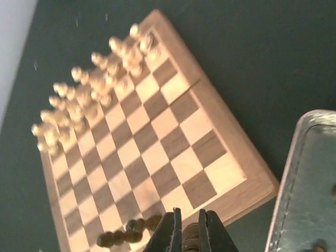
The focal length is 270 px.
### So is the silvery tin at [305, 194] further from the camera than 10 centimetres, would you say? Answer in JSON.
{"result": true}

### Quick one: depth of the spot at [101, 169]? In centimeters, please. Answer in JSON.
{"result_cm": 35.1}

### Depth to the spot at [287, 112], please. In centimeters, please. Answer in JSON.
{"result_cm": 26.1}

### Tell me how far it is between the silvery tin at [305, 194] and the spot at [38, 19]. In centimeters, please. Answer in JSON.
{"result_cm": 65.8}

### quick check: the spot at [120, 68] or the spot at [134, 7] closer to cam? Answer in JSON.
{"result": "spot at [120, 68]"}

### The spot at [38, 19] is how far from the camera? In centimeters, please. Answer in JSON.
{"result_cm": 62.8}

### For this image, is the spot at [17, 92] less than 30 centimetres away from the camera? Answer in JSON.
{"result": false}

